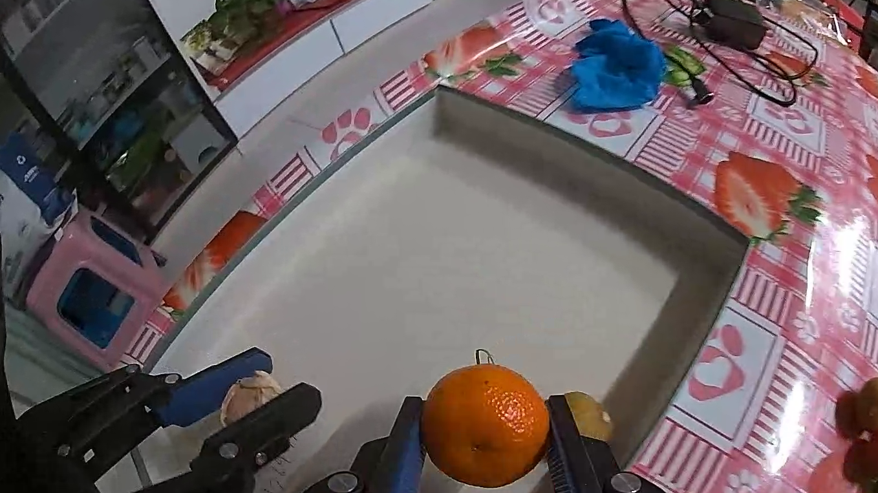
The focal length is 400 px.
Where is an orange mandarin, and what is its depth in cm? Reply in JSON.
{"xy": [485, 425], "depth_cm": 9.6}
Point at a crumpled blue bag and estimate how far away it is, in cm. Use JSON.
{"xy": [618, 63], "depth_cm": 26.0}
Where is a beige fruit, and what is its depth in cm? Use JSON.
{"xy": [249, 389], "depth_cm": 13.7}
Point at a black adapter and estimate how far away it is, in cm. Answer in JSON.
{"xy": [734, 21], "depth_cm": 26.4}
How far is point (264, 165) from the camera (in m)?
1.14
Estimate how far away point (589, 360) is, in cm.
17.4
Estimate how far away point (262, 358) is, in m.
0.16
